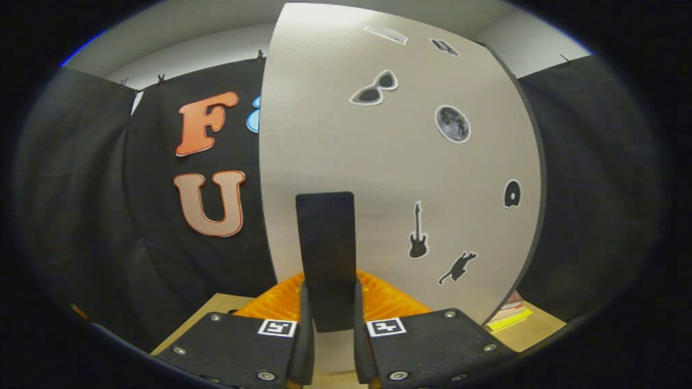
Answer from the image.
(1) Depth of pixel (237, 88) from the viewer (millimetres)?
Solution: approximately 632 millimetres
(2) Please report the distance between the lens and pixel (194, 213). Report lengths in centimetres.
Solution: approximately 63 centimetres
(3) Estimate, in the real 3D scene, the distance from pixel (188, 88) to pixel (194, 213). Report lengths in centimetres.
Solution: approximately 63 centimetres
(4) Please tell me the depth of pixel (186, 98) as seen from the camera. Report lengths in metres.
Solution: approximately 0.55 metres
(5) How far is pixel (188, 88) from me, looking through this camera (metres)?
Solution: approximately 0.54 metres
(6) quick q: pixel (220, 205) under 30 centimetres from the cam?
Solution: no
